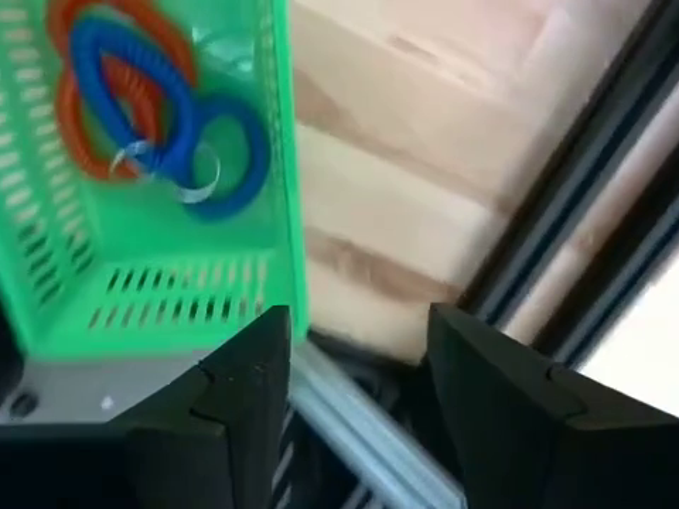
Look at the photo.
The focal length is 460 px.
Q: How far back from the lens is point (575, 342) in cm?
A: ~25.4 cm
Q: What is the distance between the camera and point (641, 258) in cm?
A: ~23.5 cm
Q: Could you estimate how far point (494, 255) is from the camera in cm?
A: ~24.5 cm
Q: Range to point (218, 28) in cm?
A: ~18.8 cm
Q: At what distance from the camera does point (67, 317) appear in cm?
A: ~19.1 cm
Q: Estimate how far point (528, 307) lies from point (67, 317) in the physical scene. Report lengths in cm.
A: ~22.4 cm
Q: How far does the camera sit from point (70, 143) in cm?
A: ~19.0 cm
